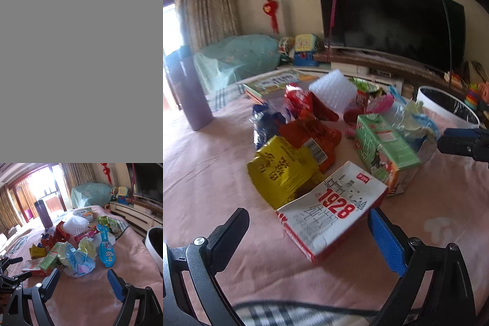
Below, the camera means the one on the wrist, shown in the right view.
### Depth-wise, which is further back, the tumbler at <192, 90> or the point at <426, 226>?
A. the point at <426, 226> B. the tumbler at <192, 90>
B.

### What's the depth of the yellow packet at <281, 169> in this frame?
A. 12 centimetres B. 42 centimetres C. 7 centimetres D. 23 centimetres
A.

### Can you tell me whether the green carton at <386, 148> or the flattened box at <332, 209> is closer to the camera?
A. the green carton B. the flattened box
B.

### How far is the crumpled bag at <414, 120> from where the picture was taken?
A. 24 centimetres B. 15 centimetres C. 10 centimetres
B.

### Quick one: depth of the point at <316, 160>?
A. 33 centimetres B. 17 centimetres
B.

